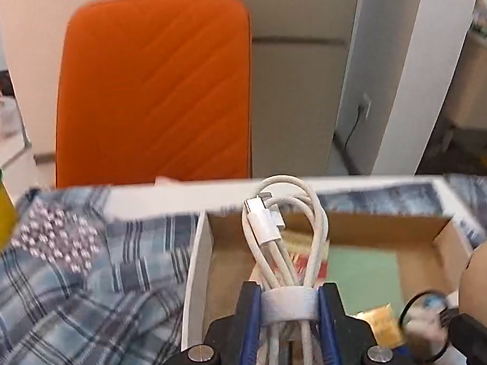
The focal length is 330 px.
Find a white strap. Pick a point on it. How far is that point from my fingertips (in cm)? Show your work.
Where the fingertips would meet: at (284, 292), depth ≈ 13.1 cm
White strap: at (285, 304), depth ≈ 11.3 cm
Forward = object depth − fingertip depth = 11.3 − 13.1 = -1.8 cm
Right of the fingertips ≈ 0.0 cm
Down from the fingertips ≈ 0.0 cm
Straight-line distance = √(forward² + right² + down²) = √((-1.8)² + 0.0² + 0.0²) = 1.8 cm
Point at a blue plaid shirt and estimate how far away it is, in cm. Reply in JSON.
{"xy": [40, 321], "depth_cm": 18.6}
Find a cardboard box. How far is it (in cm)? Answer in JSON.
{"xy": [433, 254], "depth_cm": 31.2}
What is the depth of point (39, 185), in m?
1.360
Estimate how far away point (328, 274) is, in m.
0.276
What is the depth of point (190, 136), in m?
0.506
